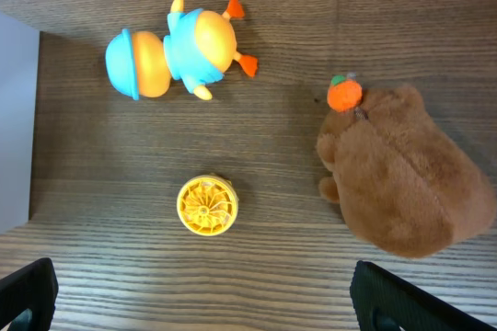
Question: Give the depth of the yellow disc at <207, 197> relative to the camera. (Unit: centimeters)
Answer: ~24.7 cm

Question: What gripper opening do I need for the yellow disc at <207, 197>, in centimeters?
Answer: ~5.1 cm

